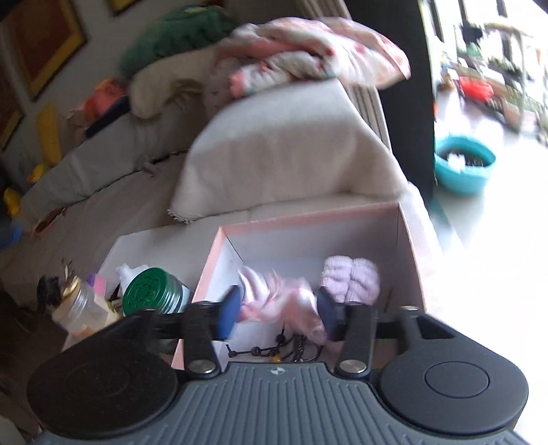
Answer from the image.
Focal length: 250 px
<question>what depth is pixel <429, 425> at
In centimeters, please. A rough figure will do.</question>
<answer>3 centimeters</answer>
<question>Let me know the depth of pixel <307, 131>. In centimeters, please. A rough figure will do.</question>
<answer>30 centimeters</answer>
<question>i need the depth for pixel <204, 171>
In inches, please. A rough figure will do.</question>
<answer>14 inches</answer>
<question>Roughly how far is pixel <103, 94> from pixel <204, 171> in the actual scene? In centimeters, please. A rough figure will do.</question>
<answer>108 centimeters</answer>
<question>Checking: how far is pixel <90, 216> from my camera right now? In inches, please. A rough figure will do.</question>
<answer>35 inches</answer>
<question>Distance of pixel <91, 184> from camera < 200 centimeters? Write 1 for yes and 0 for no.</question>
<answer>1</answer>
